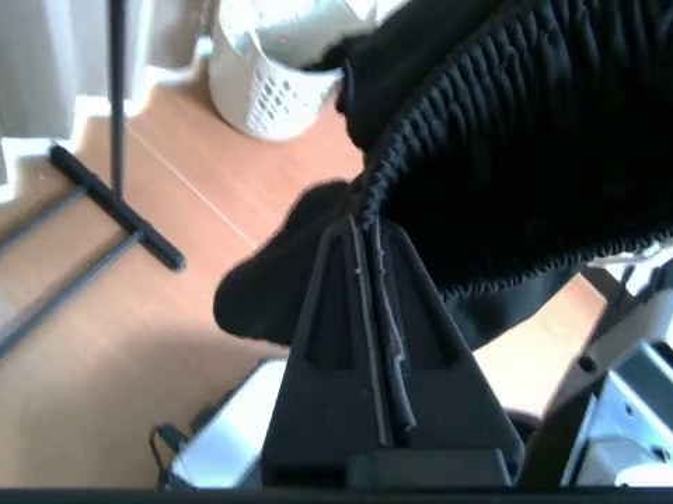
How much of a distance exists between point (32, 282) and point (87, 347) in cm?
18.2

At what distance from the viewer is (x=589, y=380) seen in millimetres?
321

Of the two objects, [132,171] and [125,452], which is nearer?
[125,452]

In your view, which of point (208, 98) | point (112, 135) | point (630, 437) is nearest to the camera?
point (630, 437)

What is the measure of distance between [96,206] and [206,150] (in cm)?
32.1

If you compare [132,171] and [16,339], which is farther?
[132,171]

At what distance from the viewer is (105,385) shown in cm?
93.1

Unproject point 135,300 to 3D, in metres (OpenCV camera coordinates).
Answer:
(-0.453, 0.108, 1.015)

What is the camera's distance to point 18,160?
101.8 cm

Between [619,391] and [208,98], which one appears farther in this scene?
[208,98]

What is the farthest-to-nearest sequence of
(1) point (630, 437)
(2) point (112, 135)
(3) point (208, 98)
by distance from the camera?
(3) point (208, 98)
(2) point (112, 135)
(1) point (630, 437)

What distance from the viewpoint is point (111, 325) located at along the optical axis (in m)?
0.97

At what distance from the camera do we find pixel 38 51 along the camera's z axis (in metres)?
0.79

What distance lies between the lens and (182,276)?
1080 millimetres

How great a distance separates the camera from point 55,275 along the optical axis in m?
0.97

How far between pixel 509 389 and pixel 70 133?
1326 millimetres

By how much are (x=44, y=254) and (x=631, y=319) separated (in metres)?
1.06

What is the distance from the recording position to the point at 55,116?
3.160ft

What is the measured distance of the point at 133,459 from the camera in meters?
0.91

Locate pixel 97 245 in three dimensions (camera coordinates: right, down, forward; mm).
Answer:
(-546, -15, 1027)

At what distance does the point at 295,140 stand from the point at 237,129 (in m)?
0.17

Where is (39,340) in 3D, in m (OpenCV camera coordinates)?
(-0.603, 0.181, 0.910)

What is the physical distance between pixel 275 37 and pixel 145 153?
21.48 inches
